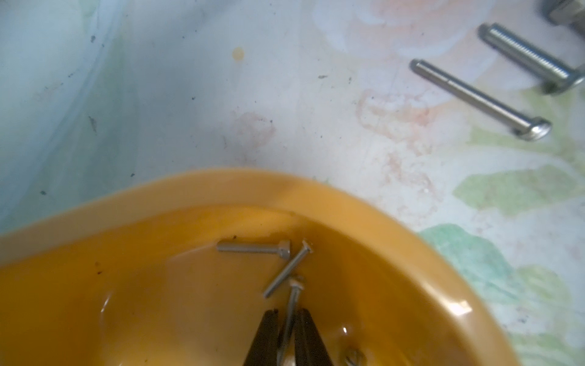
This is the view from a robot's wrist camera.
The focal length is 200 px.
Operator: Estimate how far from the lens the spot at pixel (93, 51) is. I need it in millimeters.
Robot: Its depth is about 103mm.
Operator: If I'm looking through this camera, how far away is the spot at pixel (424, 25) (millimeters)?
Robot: About 87mm.
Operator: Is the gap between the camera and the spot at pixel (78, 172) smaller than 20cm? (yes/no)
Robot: Yes.
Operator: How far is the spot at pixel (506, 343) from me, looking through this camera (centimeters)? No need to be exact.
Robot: Somewhere near 9cm.
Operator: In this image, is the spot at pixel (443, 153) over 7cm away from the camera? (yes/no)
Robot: Yes.
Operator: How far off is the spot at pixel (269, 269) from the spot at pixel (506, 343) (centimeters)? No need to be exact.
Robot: Estimated: 11cm.
